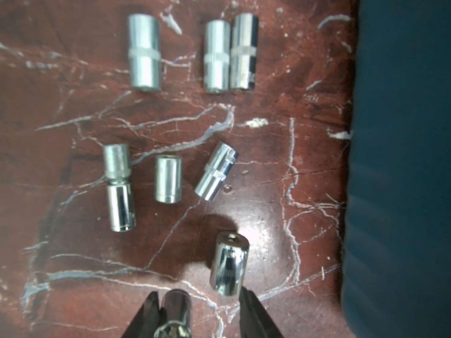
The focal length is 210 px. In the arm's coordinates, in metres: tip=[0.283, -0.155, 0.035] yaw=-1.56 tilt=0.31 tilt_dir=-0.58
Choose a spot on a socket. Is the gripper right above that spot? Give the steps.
Socket: at (174, 324)
Going straight down, the gripper lands at: (194, 270)
Gap right in the image ~ -0.013 m
Gap up in the image ~ -0.002 m
Image right, in the arm's axes = (cos(yaw), sin(yaw)) = (cos(-1.56), sin(-1.56)) = (0.011, -1.000)
Image up, in the arm's axes = (-sin(yaw), cos(yaw)) = (1.000, 0.011)
Move = gap right * image right + gap up * image up = -0.013 * (0.011, -1.000) + (-0.002) * (1.000, 0.011) = (-0.002, 0.013) m
Target = tip + move = (0.283, -0.155) + (-0.002, 0.013) = (0.281, -0.142) m
Length of the move = sqrt((-0.002)**2 + 0.013**2) = 0.013 m
Lined up (within 0.02 m)? 0.013 < 0.02, so yes
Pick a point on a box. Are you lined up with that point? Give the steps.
Box: at (417, 191)
Going straight down, the gripper lands at: (194, 270)
Gap right in the image ~ 0.073 m
Gap up in the image ~ 0.051 m
Image right, in the arm's axes = (cos(yaw), sin(yaw)) = (cos(-1.56), sin(-1.56)) = (0.011, -1.000)
Image up, in the arm's axes = (-sin(yaw), cos(yaw)) = (1.000, 0.011)
Move = gap right * image right + gap up * image up = 0.073 * (0.011, -1.000) + 0.051 * (1.000, 0.011) = (0.052, -0.072) m
Target = tip + move = (0.283, -0.155) + (0.052, -0.072) = (0.335, -0.227) m
Length of the move = sqrt(0.052**2 + (-0.072)**2) = 0.089 m
Lined up (within 0.02 m)? 0.089 >= 0.02, so no
